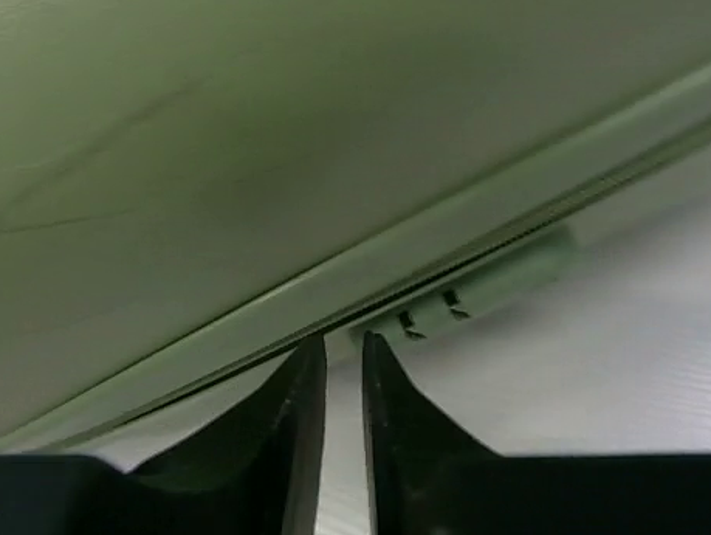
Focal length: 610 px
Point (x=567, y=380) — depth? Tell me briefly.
Approximately 9.7 inches.
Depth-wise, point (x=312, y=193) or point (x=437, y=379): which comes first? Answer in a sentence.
Point (x=312, y=193) is closer to the camera.
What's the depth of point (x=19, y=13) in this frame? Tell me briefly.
Maybe 3.6 inches.
